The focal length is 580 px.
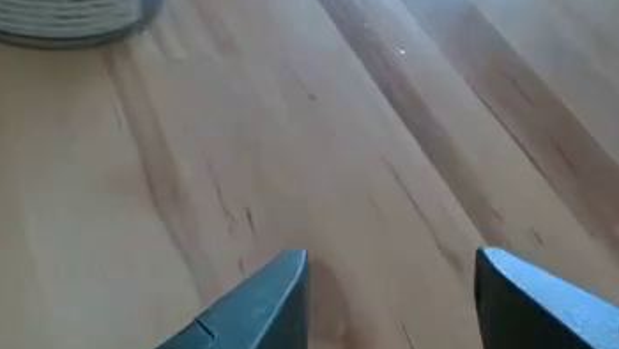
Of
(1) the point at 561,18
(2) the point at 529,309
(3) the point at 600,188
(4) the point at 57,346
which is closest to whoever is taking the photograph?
(2) the point at 529,309

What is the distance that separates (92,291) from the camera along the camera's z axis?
0.491ft

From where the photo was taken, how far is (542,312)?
0.076 metres

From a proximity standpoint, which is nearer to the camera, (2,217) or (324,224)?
(2,217)

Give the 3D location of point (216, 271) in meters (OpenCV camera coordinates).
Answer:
(-0.025, 0.027, 0.161)

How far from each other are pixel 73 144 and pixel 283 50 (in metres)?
0.091

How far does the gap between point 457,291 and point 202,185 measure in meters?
0.085

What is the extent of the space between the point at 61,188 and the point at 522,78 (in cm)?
19.9

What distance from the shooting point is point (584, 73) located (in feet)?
0.906

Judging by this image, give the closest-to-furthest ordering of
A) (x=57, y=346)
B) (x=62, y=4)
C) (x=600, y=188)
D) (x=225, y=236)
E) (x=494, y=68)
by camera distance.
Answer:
(x=57, y=346) → (x=225, y=236) → (x=62, y=4) → (x=600, y=188) → (x=494, y=68)

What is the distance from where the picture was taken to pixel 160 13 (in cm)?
22.8

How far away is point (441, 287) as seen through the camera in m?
0.174

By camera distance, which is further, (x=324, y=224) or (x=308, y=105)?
(x=308, y=105)

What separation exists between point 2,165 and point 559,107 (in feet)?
0.720

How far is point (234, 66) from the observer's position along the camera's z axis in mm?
218

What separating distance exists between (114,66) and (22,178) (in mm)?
55

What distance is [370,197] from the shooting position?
19.1cm

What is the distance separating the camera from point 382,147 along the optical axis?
0.209 m

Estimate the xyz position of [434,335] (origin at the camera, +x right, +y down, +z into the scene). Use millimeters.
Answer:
(36, 46, 163)

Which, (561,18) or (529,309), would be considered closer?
(529,309)

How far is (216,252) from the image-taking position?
6.49 inches

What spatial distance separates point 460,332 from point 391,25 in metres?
0.149

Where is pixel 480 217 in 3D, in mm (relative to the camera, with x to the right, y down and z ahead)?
(60, 15, 198)
